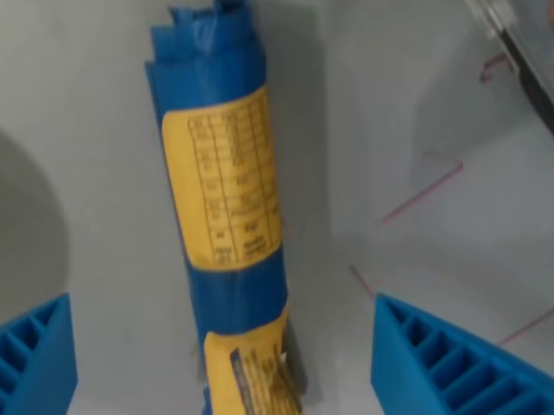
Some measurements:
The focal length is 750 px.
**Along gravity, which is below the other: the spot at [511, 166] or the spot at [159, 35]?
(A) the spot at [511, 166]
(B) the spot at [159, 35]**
(A) the spot at [511, 166]

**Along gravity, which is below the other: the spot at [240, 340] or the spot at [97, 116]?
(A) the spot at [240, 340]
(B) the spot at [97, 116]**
(B) the spot at [97, 116]

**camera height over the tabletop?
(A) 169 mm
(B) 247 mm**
(B) 247 mm

